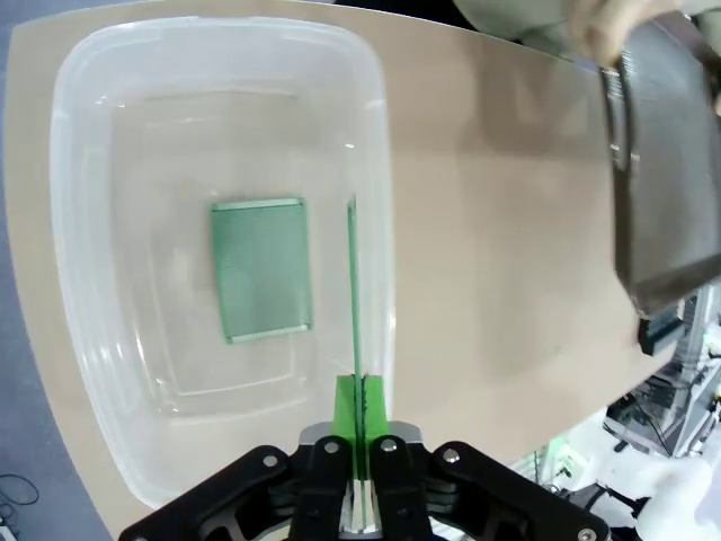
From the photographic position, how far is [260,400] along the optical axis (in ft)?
1.19

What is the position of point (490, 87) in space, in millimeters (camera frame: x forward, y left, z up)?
(405, -143, 209)

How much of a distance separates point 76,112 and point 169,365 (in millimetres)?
221

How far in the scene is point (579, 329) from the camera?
0.57m

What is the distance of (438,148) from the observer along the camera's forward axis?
391 mm

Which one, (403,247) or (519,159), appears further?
(519,159)

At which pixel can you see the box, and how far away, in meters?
(377, 158), 0.260 meters

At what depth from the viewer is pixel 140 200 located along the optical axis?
0.934 feet

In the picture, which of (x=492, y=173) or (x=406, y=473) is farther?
(x=492, y=173)

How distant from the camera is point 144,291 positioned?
11.84 inches

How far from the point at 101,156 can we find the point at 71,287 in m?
0.13

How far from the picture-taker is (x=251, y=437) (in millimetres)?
367

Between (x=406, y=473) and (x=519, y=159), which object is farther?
(x=519, y=159)

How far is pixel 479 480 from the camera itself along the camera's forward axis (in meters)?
0.09

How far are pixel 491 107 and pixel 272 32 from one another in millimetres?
281

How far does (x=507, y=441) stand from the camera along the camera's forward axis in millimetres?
546

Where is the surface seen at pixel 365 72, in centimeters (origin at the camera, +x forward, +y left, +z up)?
(24.4, -0.2, 13.2)

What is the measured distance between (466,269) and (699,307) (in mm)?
1638
